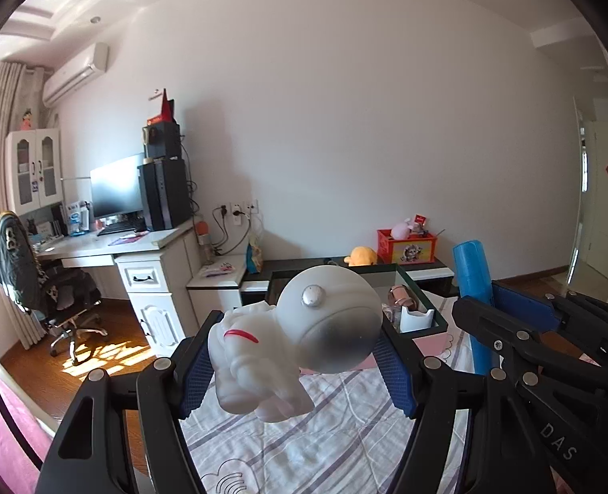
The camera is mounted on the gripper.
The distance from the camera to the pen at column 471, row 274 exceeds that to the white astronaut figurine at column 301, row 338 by 3 cm.
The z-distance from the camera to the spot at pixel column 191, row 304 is 123 cm.
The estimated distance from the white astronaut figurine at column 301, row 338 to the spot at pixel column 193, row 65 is 178 cm.
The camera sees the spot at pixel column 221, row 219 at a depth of 146 cm.
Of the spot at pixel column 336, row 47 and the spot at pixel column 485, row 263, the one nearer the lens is the spot at pixel column 485, row 263.
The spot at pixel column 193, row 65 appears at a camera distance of 116 cm.
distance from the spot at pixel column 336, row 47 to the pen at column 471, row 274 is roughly 165 cm
